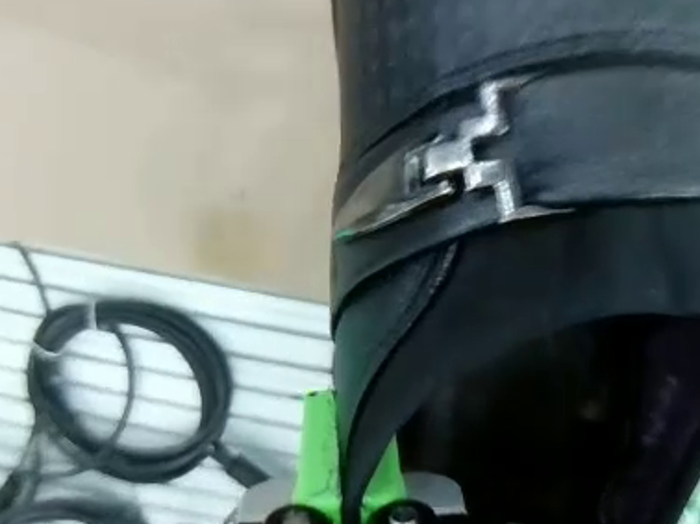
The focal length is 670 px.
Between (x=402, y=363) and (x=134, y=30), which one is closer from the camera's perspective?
(x=402, y=363)

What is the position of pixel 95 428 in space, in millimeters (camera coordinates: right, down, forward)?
(-230, 149, 564)

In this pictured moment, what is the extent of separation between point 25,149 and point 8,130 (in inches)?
0.60

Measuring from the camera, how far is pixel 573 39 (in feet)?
0.317

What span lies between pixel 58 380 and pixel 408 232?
20.74 inches

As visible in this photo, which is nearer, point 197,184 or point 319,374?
point 197,184

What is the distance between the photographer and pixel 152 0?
1.056 feet

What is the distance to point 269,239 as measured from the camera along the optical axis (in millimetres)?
361

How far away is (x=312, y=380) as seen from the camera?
549 millimetres

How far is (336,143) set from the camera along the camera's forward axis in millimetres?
345

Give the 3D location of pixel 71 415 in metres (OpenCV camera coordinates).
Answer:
(-0.252, 0.137, 0.561)

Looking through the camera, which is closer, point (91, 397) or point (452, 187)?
point (452, 187)

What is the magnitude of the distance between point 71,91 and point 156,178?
6.9 centimetres

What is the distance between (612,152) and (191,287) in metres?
0.467

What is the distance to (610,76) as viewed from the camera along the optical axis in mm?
94

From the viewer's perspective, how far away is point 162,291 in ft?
1.730

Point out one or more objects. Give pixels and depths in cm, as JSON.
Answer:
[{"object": "shoe", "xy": [565, 67], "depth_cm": 9.6}]

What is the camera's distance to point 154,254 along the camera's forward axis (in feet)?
1.196
